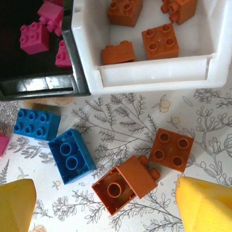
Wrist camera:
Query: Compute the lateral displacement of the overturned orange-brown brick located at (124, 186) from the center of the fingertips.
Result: right by 2 centimeters
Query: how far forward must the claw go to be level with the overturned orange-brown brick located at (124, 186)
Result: around 6 centimeters
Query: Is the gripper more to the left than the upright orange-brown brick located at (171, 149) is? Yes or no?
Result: yes
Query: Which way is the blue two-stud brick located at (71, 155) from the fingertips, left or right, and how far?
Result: left by 3 centimeters
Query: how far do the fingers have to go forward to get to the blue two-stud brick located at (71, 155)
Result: around 9 centimeters
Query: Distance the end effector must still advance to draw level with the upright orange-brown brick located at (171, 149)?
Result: around 7 centimeters
